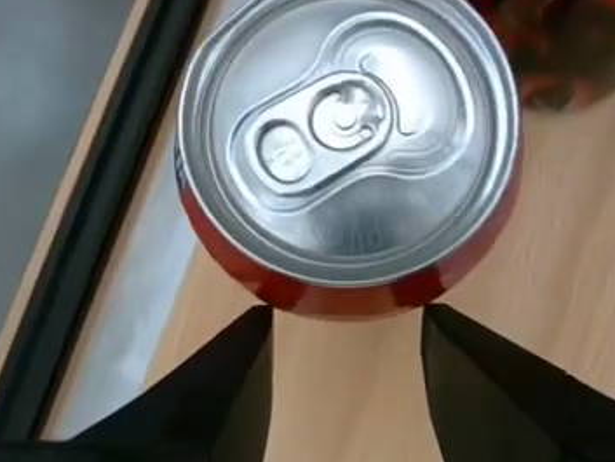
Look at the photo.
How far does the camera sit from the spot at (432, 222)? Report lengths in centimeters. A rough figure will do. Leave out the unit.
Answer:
8
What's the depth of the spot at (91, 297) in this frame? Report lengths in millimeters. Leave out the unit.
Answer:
250
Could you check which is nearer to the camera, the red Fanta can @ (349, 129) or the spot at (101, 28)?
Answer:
red Fanta can @ (349, 129)
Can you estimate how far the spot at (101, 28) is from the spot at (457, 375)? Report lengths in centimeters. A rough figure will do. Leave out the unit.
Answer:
130
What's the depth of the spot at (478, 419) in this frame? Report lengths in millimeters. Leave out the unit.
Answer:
79
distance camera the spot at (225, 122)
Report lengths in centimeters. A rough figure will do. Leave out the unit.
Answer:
9
